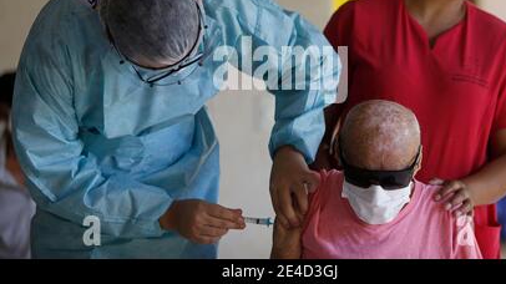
<question>would the elderly seated man @ x=377, y=198 be more than 2 ft across</question>
<answer>No</answer>
<question>Let me know the depth of the white face mask @ x=377, y=202. [feet]</question>
<answer>Around 8.4 ft</answer>
